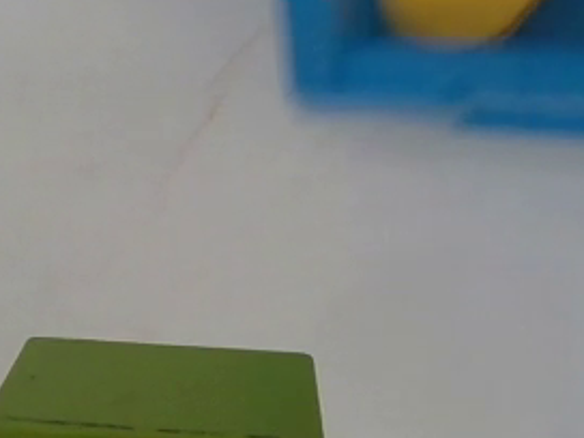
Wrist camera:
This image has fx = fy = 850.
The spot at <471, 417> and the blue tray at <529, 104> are 9.6 cm apart.
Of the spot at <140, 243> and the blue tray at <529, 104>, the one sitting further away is the spot at <140, 243>.
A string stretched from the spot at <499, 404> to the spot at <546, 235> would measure 5.1 cm.
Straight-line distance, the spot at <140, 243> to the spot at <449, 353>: 10.2 cm.
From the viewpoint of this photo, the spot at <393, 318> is 26.5 cm away.
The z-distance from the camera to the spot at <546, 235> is 26.2 cm.
